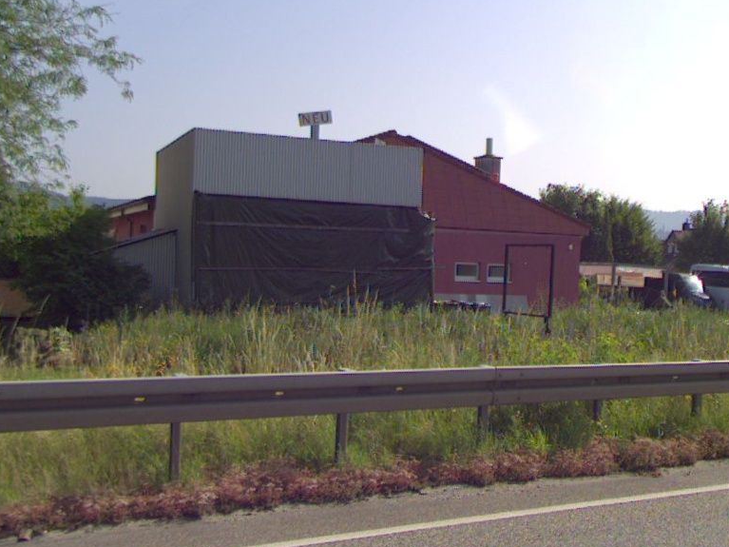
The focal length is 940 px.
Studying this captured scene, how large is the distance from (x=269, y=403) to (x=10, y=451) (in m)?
1.87

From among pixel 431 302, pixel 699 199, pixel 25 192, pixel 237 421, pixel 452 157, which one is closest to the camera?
pixel 237 421

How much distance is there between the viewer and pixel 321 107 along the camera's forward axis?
23.8m

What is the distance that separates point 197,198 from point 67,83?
393 cm

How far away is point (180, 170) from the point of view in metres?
23.7

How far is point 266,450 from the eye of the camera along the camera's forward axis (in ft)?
24.0

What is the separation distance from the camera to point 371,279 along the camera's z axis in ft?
80.3

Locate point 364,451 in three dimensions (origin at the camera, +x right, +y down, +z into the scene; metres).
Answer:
(0.00, 1.36, 7.47)

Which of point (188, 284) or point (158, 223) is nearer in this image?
point (188, 284)

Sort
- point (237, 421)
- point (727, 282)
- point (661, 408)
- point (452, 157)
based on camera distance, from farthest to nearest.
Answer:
point (727, 282), point (452, 157), point (661, 408), point (237, 421)

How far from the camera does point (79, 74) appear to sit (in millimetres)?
22119

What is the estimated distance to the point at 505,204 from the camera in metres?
32.8

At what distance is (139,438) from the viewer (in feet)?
22.9

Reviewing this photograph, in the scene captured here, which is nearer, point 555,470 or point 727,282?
point 555,470

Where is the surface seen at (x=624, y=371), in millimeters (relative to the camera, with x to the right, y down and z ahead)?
(2342, 841, 8339)

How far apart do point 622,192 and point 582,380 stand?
64.6 metres

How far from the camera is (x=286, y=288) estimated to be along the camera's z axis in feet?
76.8

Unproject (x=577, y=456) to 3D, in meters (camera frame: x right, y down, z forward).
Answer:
(1.78, 1.46, 7.76)

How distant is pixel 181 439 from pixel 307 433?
1.02 meters

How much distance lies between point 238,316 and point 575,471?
1322cm

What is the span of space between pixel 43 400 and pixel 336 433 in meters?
2.35

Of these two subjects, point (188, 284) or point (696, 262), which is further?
point (696, 262)

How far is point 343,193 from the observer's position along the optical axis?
2414 cm
